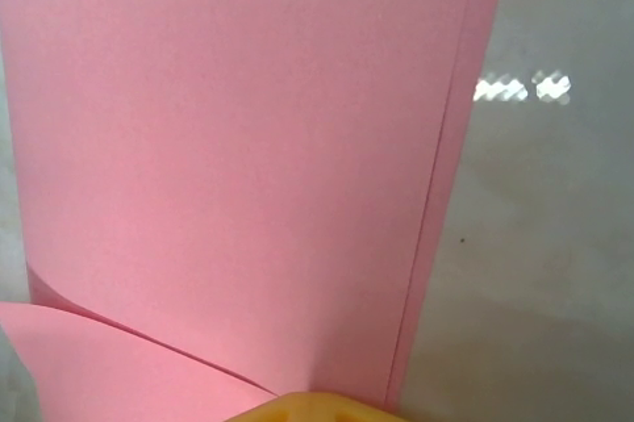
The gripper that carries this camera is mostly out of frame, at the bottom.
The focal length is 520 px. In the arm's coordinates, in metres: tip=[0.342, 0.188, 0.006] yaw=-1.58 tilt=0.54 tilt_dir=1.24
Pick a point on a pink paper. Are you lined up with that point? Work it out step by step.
Pink paper: pixel (229, 71)
Spot straight below the gripper: (317, 417)
Offset right in the picture ≈ -0.014 m
Offset up in the picture ≈ 0.061 m
Picture right, in the arm's axes = (cos(yaw), sin(yaw)) = (cos(-1.58), sin(-1.58)) = (-0.009, -1.000)
Picture up, in the arm's axes = (-sin(yaw), cos(yaw)) = (1.000, -0.009)
Move = offset right * picture right + offset up * picture up = -0.014 * (-0.009, -1.000) + 0.061 * (1.000, -0.009) = (0.061, 0.013) m
Goal = tip + move = (0.342, 0.188) + (0.061, 0.013) = (0.403, 0.201) m
Distance to move = sqrt(0.061^2 + 0.013^2) = 0.062 m
Lined up (within 0.02 m)? 0.062 >= 0.02, so no
